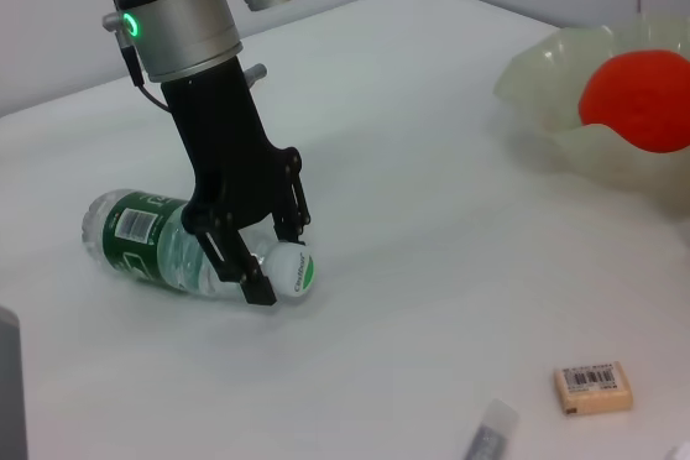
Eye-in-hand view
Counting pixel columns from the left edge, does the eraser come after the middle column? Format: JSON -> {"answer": "yes"}
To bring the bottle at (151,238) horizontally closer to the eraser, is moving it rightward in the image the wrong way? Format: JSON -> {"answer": "no"}
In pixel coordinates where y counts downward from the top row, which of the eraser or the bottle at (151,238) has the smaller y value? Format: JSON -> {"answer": "the bottle"}
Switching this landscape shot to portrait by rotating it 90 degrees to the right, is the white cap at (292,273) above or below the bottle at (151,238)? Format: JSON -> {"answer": "below"}
